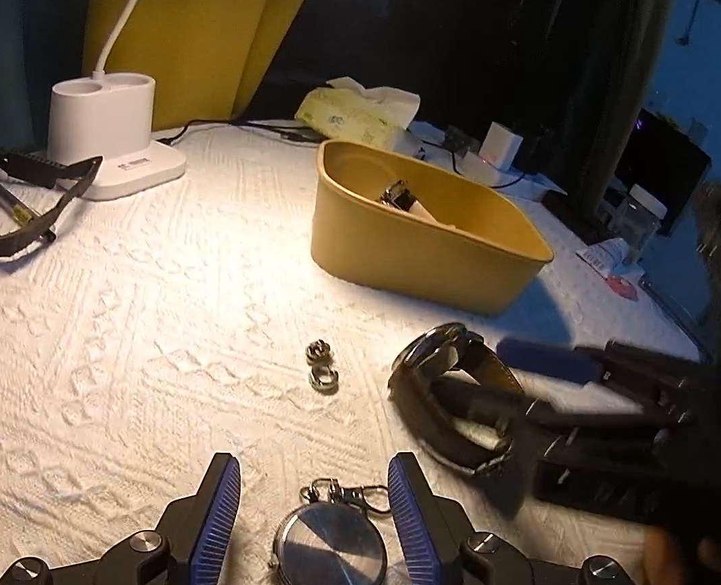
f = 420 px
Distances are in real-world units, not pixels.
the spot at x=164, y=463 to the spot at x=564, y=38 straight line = 1221 mm.
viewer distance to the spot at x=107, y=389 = 138 mm.
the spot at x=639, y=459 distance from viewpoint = 96 mm.
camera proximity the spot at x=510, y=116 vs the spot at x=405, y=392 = The spot at x=405, y=392.
